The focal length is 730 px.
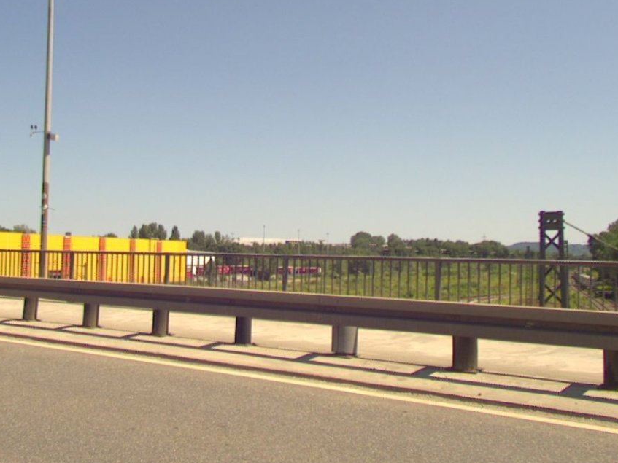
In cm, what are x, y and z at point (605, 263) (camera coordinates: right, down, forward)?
(348, 36, 915)

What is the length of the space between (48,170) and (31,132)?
3.06ft

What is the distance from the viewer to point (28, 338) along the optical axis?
9.35 meters

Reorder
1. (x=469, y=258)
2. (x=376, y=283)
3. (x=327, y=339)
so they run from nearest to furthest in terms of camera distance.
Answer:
(x=327, y=339) → (x=469, y=258) → (x=376, y=283)

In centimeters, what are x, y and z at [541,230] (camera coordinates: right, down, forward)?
(387, -2, 1289)

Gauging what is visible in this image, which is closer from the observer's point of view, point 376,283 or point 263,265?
point 376,283

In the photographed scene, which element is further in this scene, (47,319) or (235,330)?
(47,319)

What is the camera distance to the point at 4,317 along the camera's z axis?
11285 millimetres

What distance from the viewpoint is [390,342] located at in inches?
357

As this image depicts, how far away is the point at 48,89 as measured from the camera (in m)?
14.9

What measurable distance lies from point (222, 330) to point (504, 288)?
12.4 feet

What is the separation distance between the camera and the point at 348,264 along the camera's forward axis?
1086 centimetres

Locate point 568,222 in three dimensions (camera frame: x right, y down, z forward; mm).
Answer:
(4277, -148, 12830)

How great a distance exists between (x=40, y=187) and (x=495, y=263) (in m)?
9.53

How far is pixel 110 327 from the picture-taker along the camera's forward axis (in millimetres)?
10223

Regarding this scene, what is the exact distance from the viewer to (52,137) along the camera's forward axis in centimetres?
1481

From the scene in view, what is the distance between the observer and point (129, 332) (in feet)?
31.9

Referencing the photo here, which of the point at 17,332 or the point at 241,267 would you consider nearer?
the point at 17,332

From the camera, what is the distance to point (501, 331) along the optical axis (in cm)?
671

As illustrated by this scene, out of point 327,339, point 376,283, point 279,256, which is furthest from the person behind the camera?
point 279,256

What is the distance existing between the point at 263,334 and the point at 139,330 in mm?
1737

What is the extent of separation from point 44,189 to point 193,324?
6076mm

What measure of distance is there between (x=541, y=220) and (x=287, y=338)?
5.70 m
